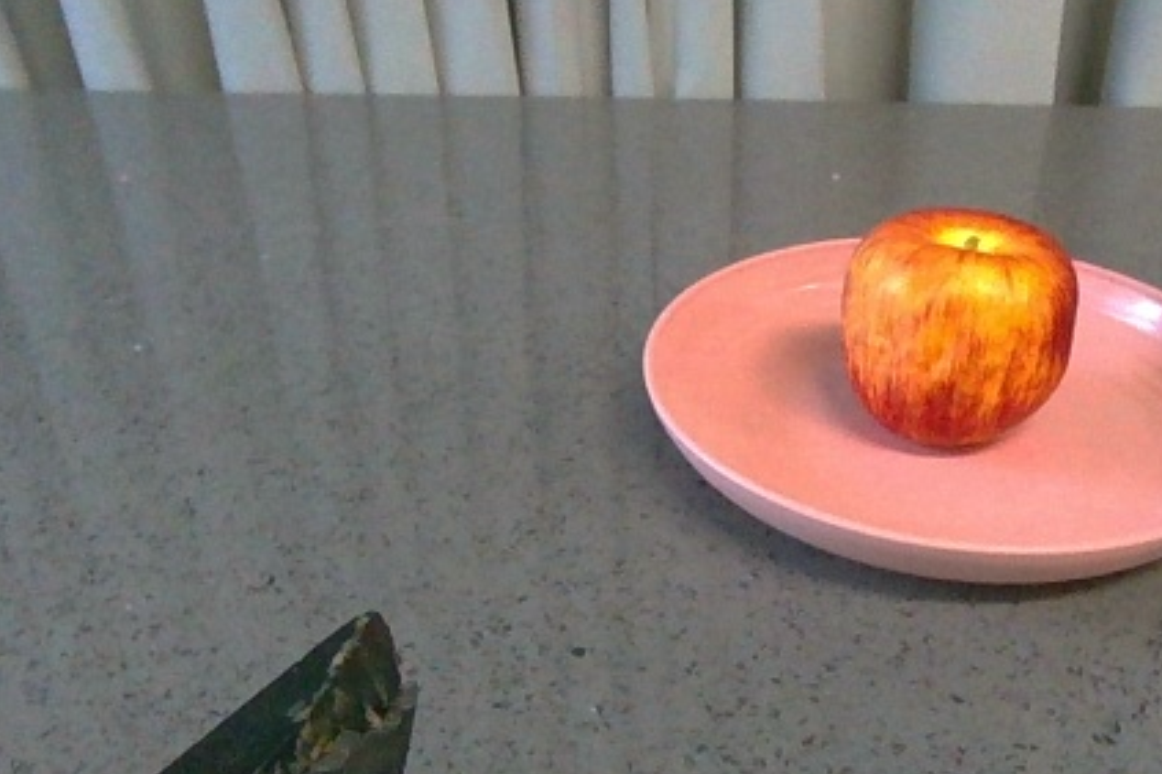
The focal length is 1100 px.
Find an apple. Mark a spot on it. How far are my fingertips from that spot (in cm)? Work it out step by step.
Where the fingertips would meet: pixel (837, 628), depth ≈ 10.2 cm
Apple: pixel (957, 300), depth ≈ 30.0 cm
Ahead = object depth - fingertip depth = 30.0 - 10.2 = 19.8 cm
Right of the fingertips ≈ 5.0 cm
Down from the fingertips ≈ -4.8 cm
Total distance = √(ahead² + right² + down²) = √(19.8² + 5.0² + (-4.8)²) = 21.0 cm
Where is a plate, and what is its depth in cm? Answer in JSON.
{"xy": [1160, 435], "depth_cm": 34.4}
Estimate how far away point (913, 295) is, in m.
0.30
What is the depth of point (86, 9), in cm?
68.8
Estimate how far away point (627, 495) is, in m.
0.32
